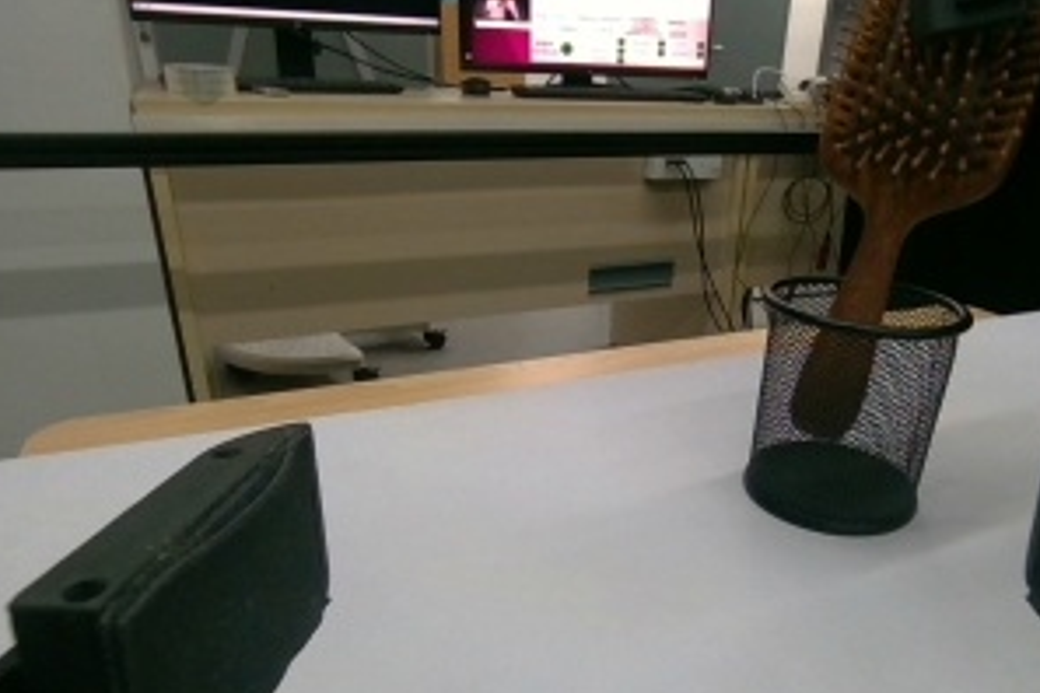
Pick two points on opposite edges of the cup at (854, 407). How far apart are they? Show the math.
Real size ≈ 7.5 cm
Edges: (760, 396), (937, 417)
Apparent size = √((937 − 760)² + (417 − 396)²) = 178 px
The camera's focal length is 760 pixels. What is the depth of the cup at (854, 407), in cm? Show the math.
Depth = focal length × real size / apparent size = 760 × 7.5 / 178 = 32.0 cm
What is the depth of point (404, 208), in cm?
138.9
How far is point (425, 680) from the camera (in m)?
0.246
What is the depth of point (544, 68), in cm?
169.7
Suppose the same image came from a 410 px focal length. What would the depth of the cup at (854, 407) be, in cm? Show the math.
Depth = focal length × real size / apparent size = 410 × 7.5 / 178 = 17.3 cm
